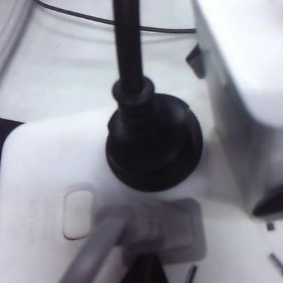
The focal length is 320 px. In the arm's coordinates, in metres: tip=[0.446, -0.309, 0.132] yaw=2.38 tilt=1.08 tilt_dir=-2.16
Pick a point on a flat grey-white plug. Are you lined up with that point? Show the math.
Flat grey-white plug: pixel (162, 229)
Going straight down, the gripper lands at: (148, 258)
Offset right in the image ≈ 0.002 m
Offset up in the image ≈ 0.009 m
Image right, in the arm's axes = (cos(yaw), sin(yaw)) = (cos(2.38), sin(2.38)) = (-0.724, 0.690)
Image up, in the arm's axes = (-sin(yaw), cos(yaw)) = (-0.690, -0.724)
Move = offset right * image right + offset up * image up = 0.002 * (-0.724, 0.690) + 0.009 * (-0.690, -0.724) = (-0.008, -0.005) m
Target = tip + move = (0.446, -0.309) + (-0.008, -0.005) = (0.438, -0.314) m
Length of the move = sqrt((-0.008)^2 + (-0.005)^2) = 0.009 m
Lined up (within 0.02 m)? 0.009 < 0.02, so yes
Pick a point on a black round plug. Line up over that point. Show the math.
Black round plug: pixel (152, 141)
Going straight down, the gripper lands at: (148, 258)
Offset right in the image ≈ 0.004 m
Offset up in the image ≈ 0.032 m
Image right, in the arm's axes = (cos(yaw), sin(yaw)) = (cos(2.38), sin(2.38)) = (-0.724, 0.690)
Image up, in the arm's axes = (-sin(yaw), cos(yaw)) = (-0.690, -0.724)
Move = offset right * image right + offset up * image up = 0.004 * (-0.724, 0.690) + 0.032 * (-0.690, -0.724) = (-0.025, -0.020) m
Target = tip + move = (0.446, -0.309) + (-0.025, -0.020) = (0.421, -0.329) m
Length of the move = sqrt((-0.025)^2 + (-0.020)^2) = 0.032 m
Lined up to begin with (within 0.02 m)? 0.032 >= 0.02, so no
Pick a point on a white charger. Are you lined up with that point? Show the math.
White charger: pixel (278, 81)
Going straight down, the gripper lands at: (148, 258)
Offset right in the image ≈ 0.041 m
Offset up in the image ≈ 0.016 m
Image right, in the arm's axes = (cos(yaw), sin(yaw)) = (cos(2.38), sin(2.38)) = (-0.724, 0.690)
Image up, in the arm's axes = (-sin(yaw), cos(yaw)) = (-0.690, -0.724)
Move = offset right * image right + offset up * image up = 0.041 * (-0.724, 0.690) + 0.016 * (-0.690, -0.724) = (-0.041, 0.017) m
Target = tip + move = (0.446, -0.309) + (-0.041, 0.017) = (0.405, -0.292) m
Length of the move = sqrt((-0.041)^2 + 0.017^2) = 0.044 m
Lined up (within 0.02 m)? 0.044 >= 0.02, so no
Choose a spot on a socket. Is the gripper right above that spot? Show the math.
Socket: pixel (41, 172)
Going straight down, the gripper lands at: (148, 258)
Offset right in the image ≈ -0.052 m
Offset up in the image ≈ 0.036 m
Image right, in the arm's axes = (cos(yaw), sin(yaw)) = (cos(2.38), sin(2.38)) = (-0.724, 0.690)
Image up, in the arm's axes = (-sin(yaw), cos(yaw)) = (-0.690, -0.724)
Move = offset right * image right + offset up * image up = -0.052 * (-0.724, 0.690) + 0.036 * (-0.690, -0.724) = (0.013, -0.062) m
Target = tip + move = (0.446, -0.309) + (0.013, -0.062) = (0.459, -0.371) m
Length of the move = sqrt(0.013^2 + (-0.062)^2) = 0.063 m
Lined up (within 0.02 m)? 0.063 >= 0.02, so no
